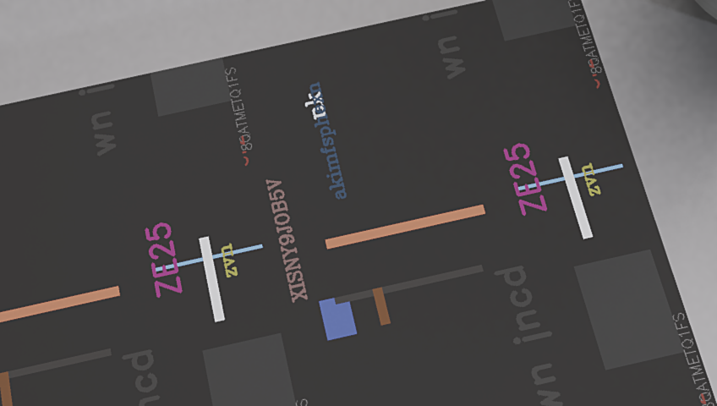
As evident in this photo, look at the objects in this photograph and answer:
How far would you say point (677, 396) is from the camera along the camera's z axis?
1.129ft

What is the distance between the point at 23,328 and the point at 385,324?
0.09 m

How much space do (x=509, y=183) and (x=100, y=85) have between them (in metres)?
0.11

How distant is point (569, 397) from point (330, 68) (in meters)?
0.10

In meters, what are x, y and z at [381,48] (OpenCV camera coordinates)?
(0.006, -0.040, 0.386)

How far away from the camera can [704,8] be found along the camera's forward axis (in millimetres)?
414

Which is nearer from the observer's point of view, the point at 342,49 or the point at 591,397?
the point at 591,397

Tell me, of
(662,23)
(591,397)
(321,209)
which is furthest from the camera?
(662,23)

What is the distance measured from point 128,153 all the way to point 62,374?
0.06 meters

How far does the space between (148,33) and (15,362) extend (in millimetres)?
110

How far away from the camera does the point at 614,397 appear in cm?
34.5

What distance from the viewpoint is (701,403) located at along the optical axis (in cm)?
34.3

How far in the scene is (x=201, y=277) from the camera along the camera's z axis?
0.36m

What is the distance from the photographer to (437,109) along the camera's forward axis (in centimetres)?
37.8

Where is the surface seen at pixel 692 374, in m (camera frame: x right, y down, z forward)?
(0.078, 0.040, 0.346)

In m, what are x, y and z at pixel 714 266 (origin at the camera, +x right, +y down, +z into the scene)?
(0.092, 0.016, 0.383)

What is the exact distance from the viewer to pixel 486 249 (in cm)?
36.1

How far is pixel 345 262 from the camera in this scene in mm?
362

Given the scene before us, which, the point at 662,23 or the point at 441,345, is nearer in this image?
the point at 441,345

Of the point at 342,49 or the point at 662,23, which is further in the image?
the point at 662,23

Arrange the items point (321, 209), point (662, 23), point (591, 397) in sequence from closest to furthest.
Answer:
1. point (591, 397)
2. point (321, 209)
3. point (662, 23)

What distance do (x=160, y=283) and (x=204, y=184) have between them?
2.8 centimetres

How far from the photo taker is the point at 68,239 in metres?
0.37
